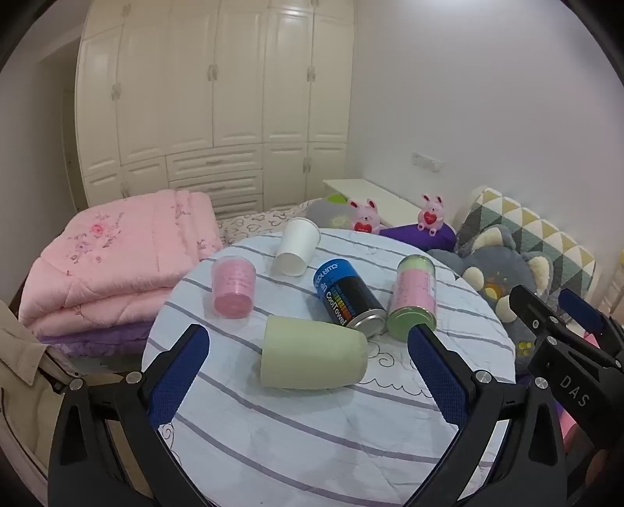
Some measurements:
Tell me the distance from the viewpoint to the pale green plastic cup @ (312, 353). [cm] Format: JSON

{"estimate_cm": 20.9}

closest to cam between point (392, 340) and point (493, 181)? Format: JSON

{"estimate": "point (392, 340)"}

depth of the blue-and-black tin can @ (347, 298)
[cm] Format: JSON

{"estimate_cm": 28.5}

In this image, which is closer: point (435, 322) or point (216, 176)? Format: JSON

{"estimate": "point (435, 322)"}

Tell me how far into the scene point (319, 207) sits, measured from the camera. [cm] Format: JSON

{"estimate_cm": 138.1}

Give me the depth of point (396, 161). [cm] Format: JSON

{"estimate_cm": 152.1}

